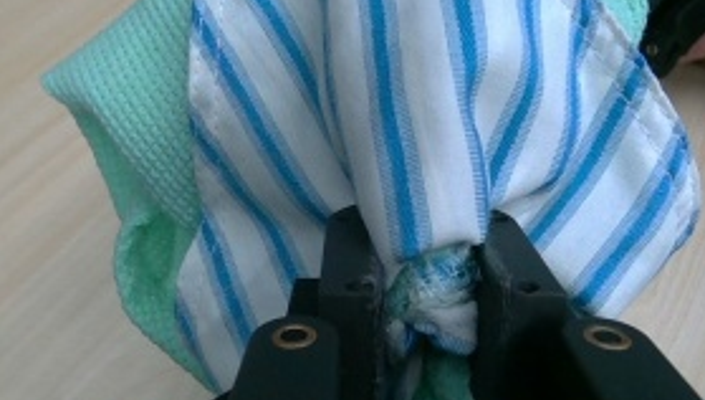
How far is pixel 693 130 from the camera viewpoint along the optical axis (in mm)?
325

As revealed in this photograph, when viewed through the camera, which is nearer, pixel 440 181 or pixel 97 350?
pixel 440 181

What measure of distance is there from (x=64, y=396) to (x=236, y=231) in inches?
6.48

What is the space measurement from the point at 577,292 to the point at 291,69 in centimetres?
6.8

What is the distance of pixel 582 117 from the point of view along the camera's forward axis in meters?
0.100

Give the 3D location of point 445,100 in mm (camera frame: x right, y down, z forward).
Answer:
(15, -16, 87)

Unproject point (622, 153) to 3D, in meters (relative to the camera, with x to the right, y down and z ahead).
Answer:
(0.050, -0.009, 0.100)

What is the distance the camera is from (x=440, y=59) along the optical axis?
87 millimetres

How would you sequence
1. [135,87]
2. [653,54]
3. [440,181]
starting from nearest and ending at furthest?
[440,181] < [135,87] < [653,54]

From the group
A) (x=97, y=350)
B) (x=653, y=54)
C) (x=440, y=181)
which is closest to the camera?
(x=440, y=181)

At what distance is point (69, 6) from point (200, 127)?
274 mm

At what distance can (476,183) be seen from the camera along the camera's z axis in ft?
0.288

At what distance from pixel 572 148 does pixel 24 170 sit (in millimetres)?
262

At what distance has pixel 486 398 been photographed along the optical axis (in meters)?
0.081

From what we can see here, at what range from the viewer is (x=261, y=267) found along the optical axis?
0.109 meters

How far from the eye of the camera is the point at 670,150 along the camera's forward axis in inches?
3.86

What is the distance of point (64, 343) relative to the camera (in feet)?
0.766

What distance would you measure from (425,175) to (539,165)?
0.077 feet

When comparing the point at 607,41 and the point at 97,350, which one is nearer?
the point at 607,41

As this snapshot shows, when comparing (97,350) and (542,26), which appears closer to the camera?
(542,26)

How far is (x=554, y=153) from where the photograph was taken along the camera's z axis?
96 mm

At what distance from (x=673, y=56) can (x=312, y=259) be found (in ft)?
0.836

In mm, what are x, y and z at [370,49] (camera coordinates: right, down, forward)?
(3, -24, 89)
